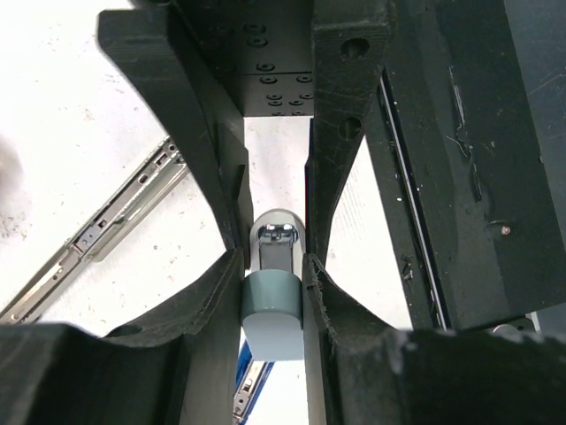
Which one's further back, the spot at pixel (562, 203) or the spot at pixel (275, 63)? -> the spot at pixel (562, 203)
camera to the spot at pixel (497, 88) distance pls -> ~37.7 cm
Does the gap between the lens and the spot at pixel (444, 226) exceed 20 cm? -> yes
